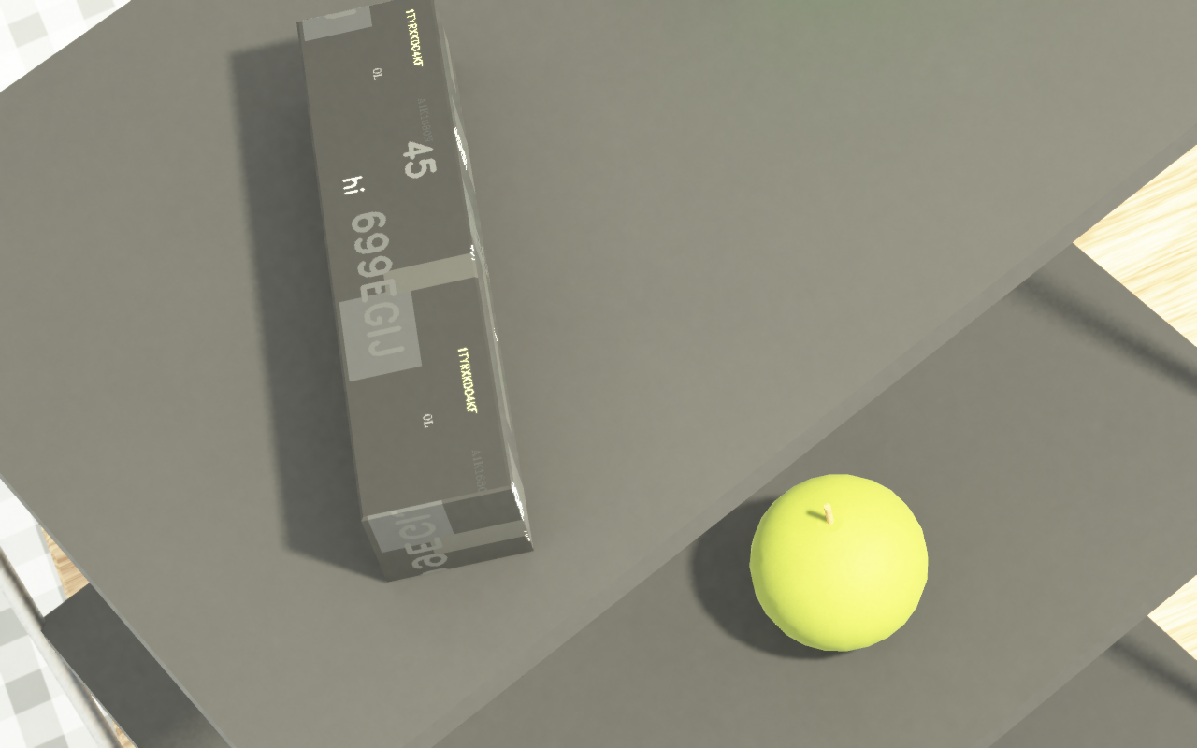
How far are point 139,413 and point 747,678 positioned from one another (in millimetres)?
301

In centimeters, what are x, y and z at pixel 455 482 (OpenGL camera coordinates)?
(-4.0, -3.0, -95.9)

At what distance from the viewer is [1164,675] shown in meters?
1.504

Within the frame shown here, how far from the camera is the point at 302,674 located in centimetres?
97.5

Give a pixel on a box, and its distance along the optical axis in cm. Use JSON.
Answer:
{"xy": [411, 292], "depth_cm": 99.7}

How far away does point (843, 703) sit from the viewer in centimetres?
123.2

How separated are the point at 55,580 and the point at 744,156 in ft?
4.693

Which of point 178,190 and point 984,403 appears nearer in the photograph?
point 178,190

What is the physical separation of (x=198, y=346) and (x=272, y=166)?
0.069m

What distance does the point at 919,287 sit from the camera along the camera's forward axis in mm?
1013

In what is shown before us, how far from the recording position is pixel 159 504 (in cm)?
101.5

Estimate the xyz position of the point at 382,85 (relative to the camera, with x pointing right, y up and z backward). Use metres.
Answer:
(-0.065, 0.088, -1.041)

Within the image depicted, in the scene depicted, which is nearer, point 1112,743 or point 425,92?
point 425,92

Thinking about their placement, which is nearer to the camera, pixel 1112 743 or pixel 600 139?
pixel 600 139

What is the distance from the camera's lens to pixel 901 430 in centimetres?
129.1

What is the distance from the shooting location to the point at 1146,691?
1501mm

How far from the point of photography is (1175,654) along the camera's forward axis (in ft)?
4.949
